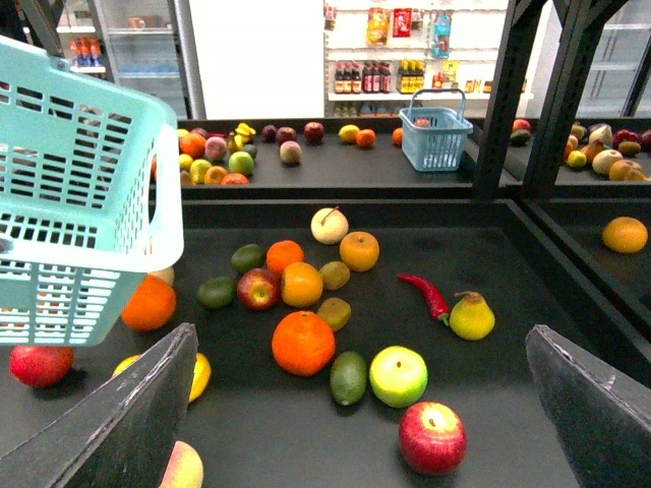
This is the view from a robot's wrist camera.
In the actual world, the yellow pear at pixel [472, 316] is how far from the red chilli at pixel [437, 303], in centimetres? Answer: Roughly 8.3 cm.
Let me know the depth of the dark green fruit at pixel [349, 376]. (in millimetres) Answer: Roughly 574 mm.
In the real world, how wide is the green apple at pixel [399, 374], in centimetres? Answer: Roughly 8.1 cm.
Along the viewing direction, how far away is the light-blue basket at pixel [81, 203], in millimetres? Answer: Roughly 572 mm.
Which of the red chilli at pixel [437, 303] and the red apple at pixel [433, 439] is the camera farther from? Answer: The red chilli.
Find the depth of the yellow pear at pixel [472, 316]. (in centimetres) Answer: Roughly 67.8 cm.
